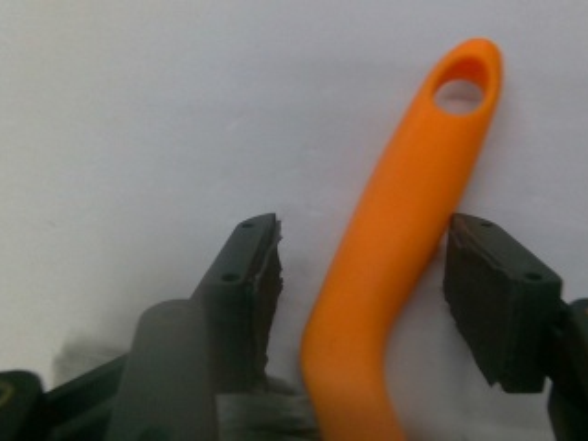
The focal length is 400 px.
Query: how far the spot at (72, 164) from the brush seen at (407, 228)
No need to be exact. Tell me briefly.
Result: Around 112 millimetres, point to point.
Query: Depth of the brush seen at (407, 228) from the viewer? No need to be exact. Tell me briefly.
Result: Somewhere near 87 millimetres.
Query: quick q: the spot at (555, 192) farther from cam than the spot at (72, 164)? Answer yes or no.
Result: No.
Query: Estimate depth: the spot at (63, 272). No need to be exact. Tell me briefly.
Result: It's 122 millimetres away.
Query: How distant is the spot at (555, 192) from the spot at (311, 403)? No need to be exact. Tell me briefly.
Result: Best guess: 93 millimetres.
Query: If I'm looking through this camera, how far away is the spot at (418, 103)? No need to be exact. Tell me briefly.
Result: It's about 122 millimetres away.
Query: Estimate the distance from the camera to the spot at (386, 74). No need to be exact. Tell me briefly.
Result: 138 millimetres, roughly.
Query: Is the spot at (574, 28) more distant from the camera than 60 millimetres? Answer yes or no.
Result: Yes.
